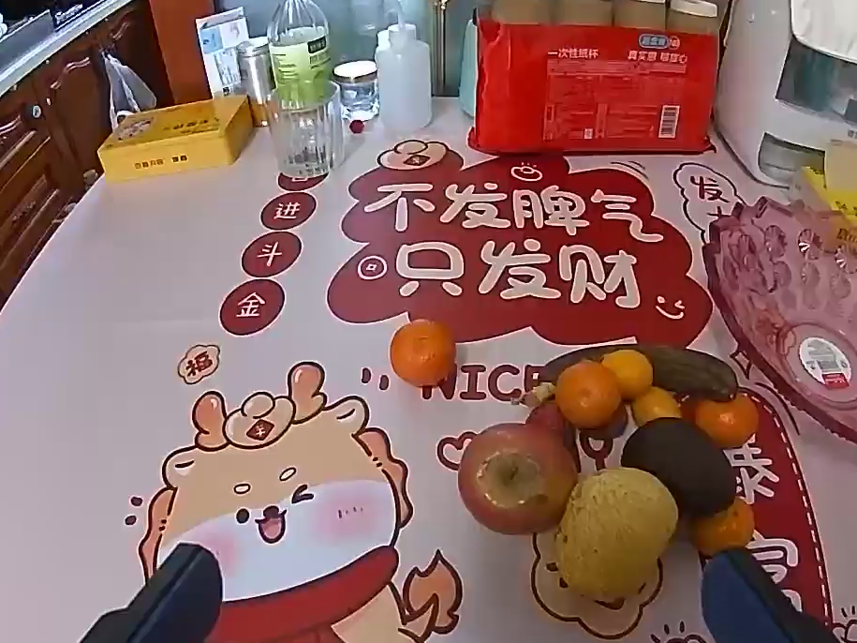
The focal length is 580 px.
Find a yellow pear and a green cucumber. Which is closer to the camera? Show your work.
Yellow pear: pixel (615, 533), depth ≈ 26.9 cm
Green cucumber: pixel (684, 372), depth ≈ 35.5 cm
Comparison: 26.9 < 35.5
Answer: yellow pear
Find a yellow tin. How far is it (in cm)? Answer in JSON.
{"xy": [175, 138], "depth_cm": 56.4}
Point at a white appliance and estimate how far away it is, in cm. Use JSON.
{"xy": [829, 63], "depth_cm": 44.2}
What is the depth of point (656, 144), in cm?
59.3
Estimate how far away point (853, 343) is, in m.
0.428
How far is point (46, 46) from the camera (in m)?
1.110
